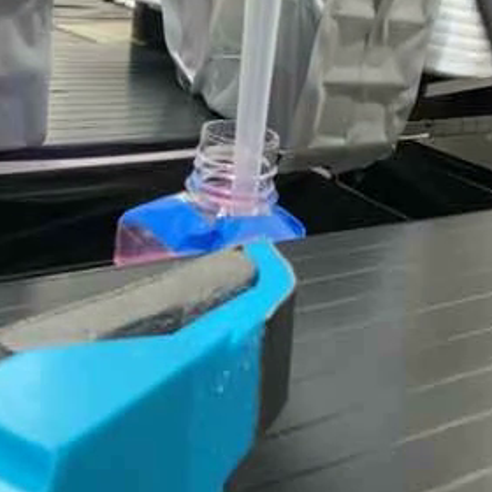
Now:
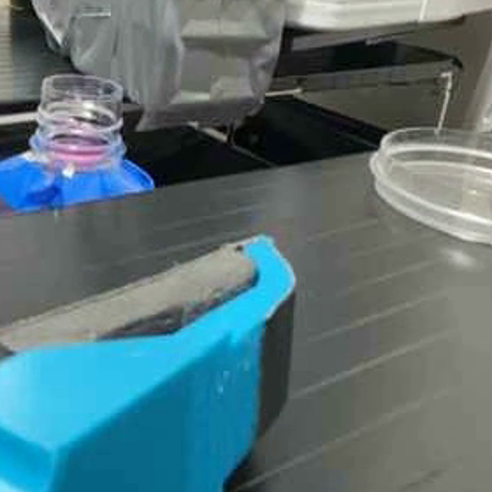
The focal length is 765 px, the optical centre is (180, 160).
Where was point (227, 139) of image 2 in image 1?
[332, 176]
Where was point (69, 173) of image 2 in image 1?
[222, 216]
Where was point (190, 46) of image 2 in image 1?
[331, 91]
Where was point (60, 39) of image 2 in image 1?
[192, 78]
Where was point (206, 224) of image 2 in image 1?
[367, 276]
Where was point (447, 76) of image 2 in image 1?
out of view
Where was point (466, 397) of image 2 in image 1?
out of view
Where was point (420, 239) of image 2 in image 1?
out of view
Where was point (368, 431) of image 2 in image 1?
out of view
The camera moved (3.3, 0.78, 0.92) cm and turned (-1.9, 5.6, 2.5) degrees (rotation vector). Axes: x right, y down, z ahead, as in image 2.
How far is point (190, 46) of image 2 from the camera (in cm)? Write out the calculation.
Match in image 1: (331, 91)
Lens distortion: small
With the camera's turn undone = (331, 91) rotated by (1.9, -5.6, -2.5) degrees = (251, 62)
Shift in x = 251 − 190 = 61 px
Pixels from centre = 251 − 180 = 71 px
Depth = (focal length × move right − pixels from centre × move ahead) / shift = (765 × 3.3 − 71 × 0.92) / 61 = (2524.5 − 65.32) / 61 = 2459.18 / 61 = 40.3 cm
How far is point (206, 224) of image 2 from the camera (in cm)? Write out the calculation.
Match in image 1: (367, 276)
Lens distortion: small
With the camera's turn undone = (367, 276) rotated by (1.9, -5.6, -2.5) degrees = (293, 242)
Shift in x = 293 − 206 = 87 px
Pixels from centre = 293 − 180 = 113 px
Depth = (focal length × move right − pixels from centre × move ahead) / shift = (765 × 3.3 − 113 × 0.92) / 87 = (2524.5 − 103.96) / 87 = 2420.54 / 87 = 27.8 cm
